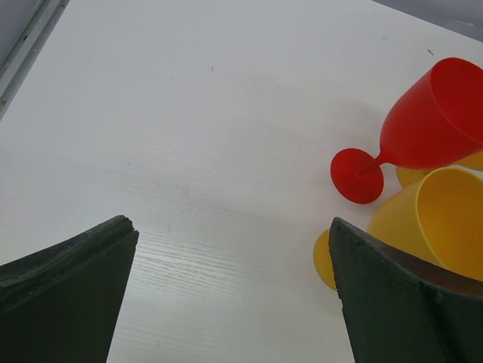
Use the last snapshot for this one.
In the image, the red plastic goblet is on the right.
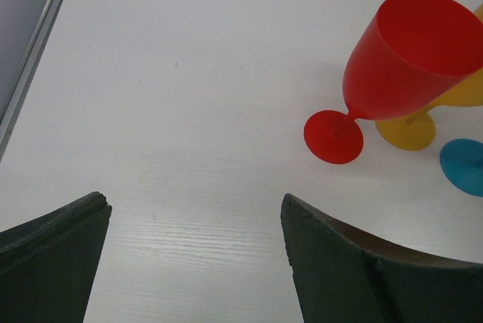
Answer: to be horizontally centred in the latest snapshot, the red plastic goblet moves left.
